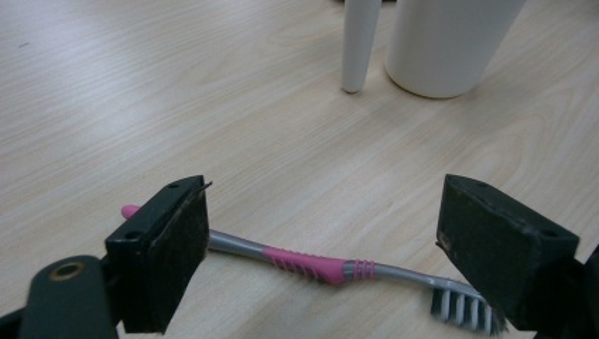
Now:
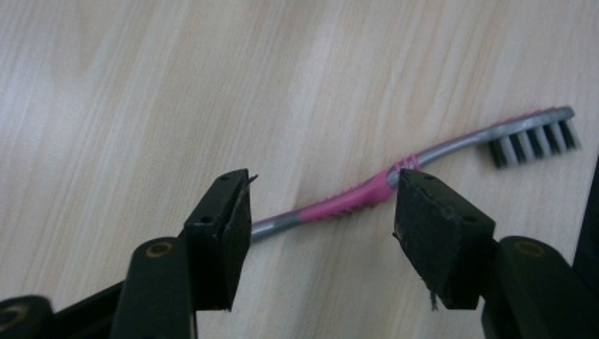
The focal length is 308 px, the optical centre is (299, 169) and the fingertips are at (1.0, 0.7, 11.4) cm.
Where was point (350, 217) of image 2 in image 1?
[299, 280]
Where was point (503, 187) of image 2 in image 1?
[431, 334]
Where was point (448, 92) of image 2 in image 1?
[425, 239]
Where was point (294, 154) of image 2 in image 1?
[290, 213]
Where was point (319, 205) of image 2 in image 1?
[284, 252]
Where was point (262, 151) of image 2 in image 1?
[269, 197]
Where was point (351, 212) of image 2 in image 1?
[303, 274]
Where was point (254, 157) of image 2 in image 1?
[261, 198]
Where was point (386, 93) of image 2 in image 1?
[380, 214]
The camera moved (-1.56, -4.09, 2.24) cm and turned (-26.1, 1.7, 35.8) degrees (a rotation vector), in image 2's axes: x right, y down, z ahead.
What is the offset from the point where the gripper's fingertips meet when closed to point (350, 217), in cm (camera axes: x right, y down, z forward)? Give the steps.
In image 1: (299, 280)
Lens distortion: small
With the camera's turn undone = (299, 280) rotated by (26.1, -1.7, -35.8) degrees = (310, 127)
Shift in y = 127 - 217 = -90 px
Pixels from centre = 127 - 169 = -42 px
Depth = (focal length · move down - pixels from centre · move ahead) / shift = (308 · (-4.09) - (-42) · 2.24) / (-90) = (-1259.72 - (-94.08)) / (-90) = -1165.64 / (-90) = 13.0 cm
Right of the camera = (x - centre x) · depth / focal length = (350 - 299) · 13.0 / 308 = 2.2 cm
Down from the camera = (y - centre y) · depth / focal length = (217 - 169) · 13.0 / 308 = 2.0 cm
From the fingertips = (right, down, depth) - fingertips = (2.2, 2.0, 13.0) - (1.0, 0.7, 11.4) = (1.2, 1.3, 1.6) cm
Between the fingers? maybe
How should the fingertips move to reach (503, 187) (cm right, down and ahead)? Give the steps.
In image 1: (431, 334)
Lens distortion: small
With the camera's turn undone = (431, 334) rotated by (26.1, -1.7, -35.8) degrees = (438, 94)
Shift in y = 94 - 187 = -93 px
Pixels from centre = 94 - 169 = -75 px
Depth = (focal length · move down - pixels from centre · move ahead) / shift = (308 · (-4.09) - (-75) · 2.24) / (-93) = (-1259.72 - (-168)) / (-93) = -1091.72 / (-93) = 11.7 cm
Right of the camera = (x - centre x) · depth / focal length = (503 - 299) · 11.7 / 308 = 7.7 cm
Down from the camera = (y - centre y) · depth / focal length = (187 - 169) · 11.7 / 308 = 0.7 cm
From the fingertips = (right, down, depth) - fingertips = (7.7, 0.7, 11.7) - (1.0, 0.7, 11.4) = (6.7, 0.0, 0.3) cm
Between the fingers? no
